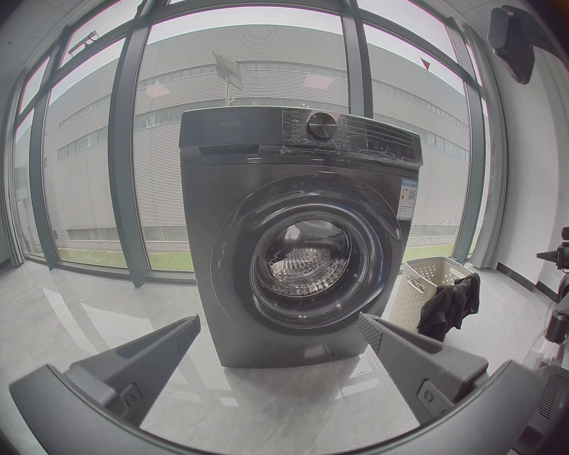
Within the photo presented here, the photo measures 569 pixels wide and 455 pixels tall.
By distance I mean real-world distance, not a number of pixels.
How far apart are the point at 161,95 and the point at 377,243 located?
135.4cm

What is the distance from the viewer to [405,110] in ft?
2.928

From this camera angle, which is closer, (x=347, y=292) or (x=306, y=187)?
(x=306, y=187)

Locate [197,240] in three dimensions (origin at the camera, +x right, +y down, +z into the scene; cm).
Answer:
(-19.8, 2.8, 35.2)

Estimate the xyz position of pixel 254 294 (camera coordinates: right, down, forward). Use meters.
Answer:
(-0.074, 0.167, 0.393)

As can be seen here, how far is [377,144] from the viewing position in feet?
1.080

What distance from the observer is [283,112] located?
0.299m

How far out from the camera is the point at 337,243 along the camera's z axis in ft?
1.498

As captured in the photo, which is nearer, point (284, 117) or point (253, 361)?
point (284, 117)

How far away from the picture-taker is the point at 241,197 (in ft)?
1.104

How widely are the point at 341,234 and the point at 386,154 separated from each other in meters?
0.227

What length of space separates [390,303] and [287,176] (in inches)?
40.81

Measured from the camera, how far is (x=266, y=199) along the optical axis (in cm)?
32.7

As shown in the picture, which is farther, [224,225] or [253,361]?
[253,361]

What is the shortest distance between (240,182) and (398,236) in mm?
393

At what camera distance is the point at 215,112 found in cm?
28.2

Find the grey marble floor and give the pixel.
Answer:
(276,399)

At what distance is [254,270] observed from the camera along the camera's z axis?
39.3cm
